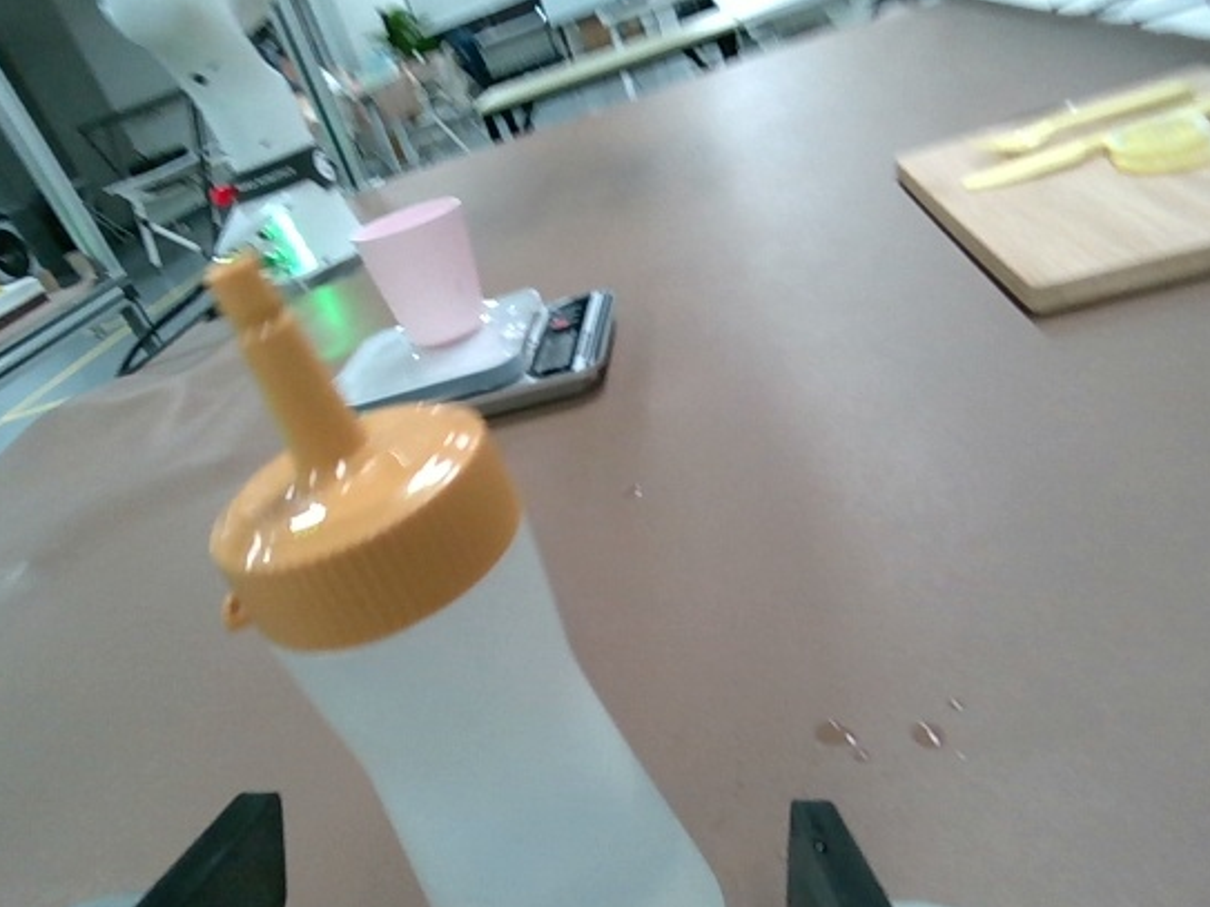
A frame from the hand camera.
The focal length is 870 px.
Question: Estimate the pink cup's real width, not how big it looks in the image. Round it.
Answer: Roughly 7 centimeters.

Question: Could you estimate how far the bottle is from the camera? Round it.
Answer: Roughly 13 centimeters.

